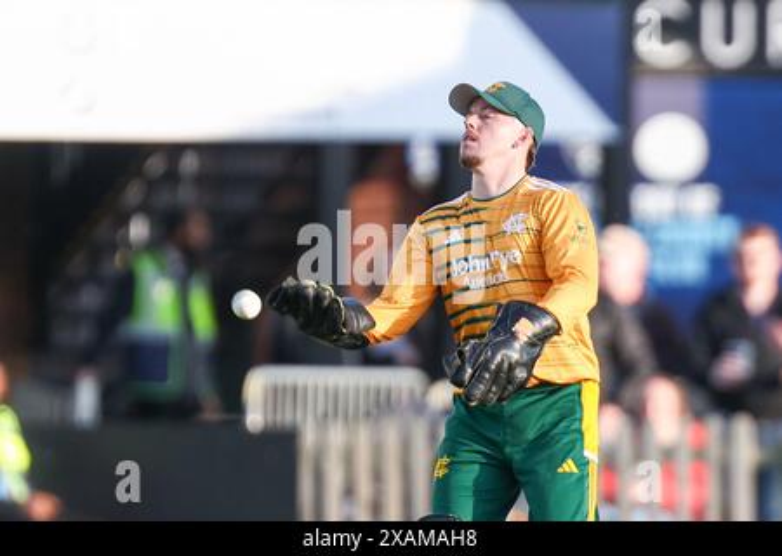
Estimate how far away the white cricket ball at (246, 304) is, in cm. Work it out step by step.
Opposite edges: (230, 304), (262, 304)
Physical size ≈ 10.8 cm
Apparent size = 262 - 230 = 32 px
Focal length ≈ 2430 px
Depth = focal length · physical size / apparent size = 2430 · 10.8 / 32 = 820.1 cm
